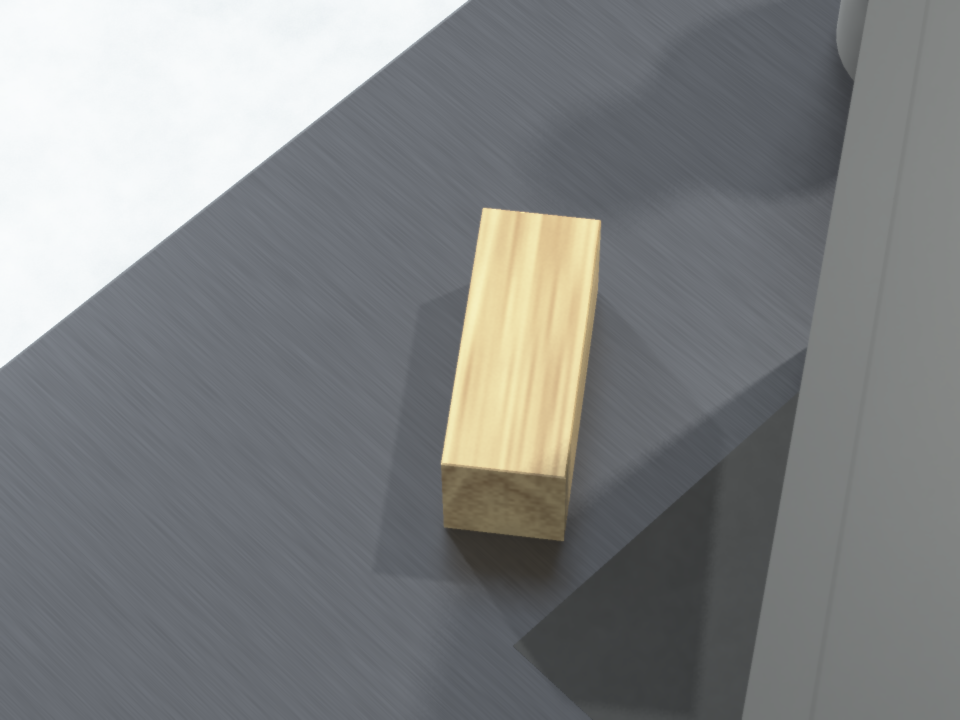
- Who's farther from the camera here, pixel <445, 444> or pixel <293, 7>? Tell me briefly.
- Pixel <293, 7>, it's more distant.
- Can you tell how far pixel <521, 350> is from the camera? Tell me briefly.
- The camera is 30.7 inches from pixel <521, 350>.
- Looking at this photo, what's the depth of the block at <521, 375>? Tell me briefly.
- About 30.6 inches from the camera.
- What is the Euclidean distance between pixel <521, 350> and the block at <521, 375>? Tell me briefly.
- Roughly 0.3 inches.
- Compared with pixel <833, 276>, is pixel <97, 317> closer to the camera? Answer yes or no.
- No.
